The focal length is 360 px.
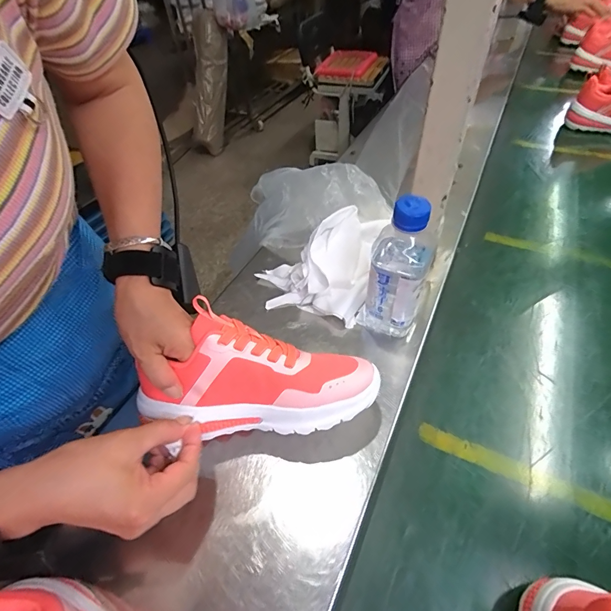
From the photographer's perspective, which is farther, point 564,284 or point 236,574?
point 564,284

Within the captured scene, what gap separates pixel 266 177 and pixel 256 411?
1.635ft

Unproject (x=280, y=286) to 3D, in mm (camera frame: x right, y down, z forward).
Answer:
(-34, -25, 489)

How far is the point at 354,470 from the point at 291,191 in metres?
0.398

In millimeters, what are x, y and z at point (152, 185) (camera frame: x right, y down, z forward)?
(-136, -106, 321)

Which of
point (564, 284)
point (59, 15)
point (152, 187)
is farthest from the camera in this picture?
point (564, 284)

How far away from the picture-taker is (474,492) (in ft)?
1.098

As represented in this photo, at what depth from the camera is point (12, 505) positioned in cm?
22.3

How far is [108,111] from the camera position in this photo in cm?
30.2

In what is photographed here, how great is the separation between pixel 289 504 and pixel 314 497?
2.3 cm

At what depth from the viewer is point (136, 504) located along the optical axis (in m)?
0.237

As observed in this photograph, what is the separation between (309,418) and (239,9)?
7.316ft

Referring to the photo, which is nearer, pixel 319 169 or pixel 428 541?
pixel 428 541

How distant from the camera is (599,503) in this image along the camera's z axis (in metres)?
0.324

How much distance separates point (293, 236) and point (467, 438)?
34.0cm

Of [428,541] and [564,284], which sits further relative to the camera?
[564,284]

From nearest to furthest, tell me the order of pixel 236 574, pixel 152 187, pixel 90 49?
pixel 90 49 → pixel 236 574 → pixel 152 187

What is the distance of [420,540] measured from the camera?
1.027 ft

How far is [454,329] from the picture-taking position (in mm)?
443

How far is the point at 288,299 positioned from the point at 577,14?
1160 millimetres

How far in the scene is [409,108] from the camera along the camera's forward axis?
464mm

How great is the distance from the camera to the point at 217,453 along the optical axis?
372 mm

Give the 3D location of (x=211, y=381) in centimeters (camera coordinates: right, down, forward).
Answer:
(-7.8, 6.3, 30.0)
